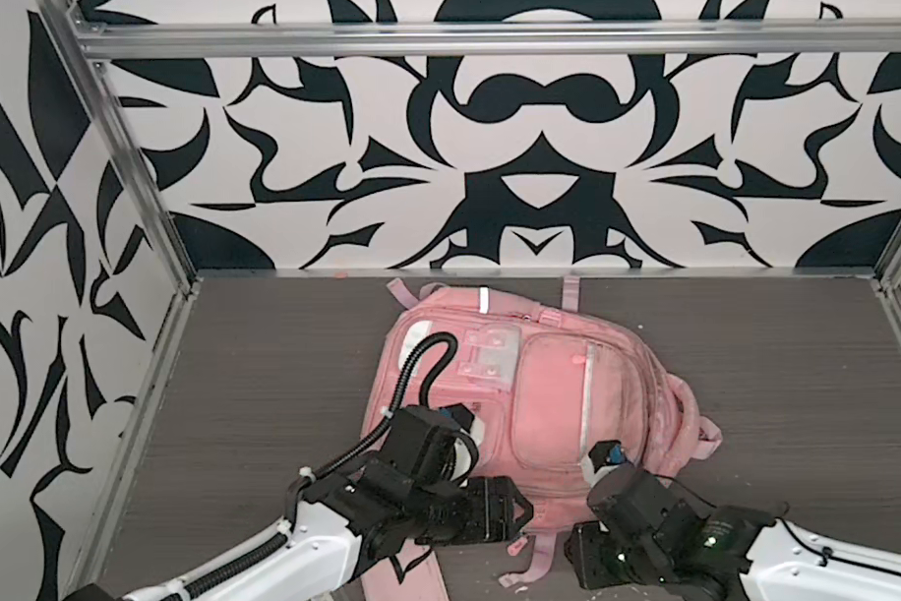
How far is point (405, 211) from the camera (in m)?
1.186
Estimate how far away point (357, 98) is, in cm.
104.4
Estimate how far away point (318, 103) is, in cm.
104.8
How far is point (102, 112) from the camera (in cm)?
102.3
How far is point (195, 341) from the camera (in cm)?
119.5
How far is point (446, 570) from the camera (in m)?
0.910
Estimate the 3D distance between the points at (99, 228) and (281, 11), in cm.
39.9
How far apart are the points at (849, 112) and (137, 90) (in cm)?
100.4
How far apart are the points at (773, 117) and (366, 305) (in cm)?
68.7
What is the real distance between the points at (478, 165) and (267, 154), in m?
0.315
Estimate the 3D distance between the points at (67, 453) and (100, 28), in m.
0.544
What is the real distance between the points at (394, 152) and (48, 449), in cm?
61.3
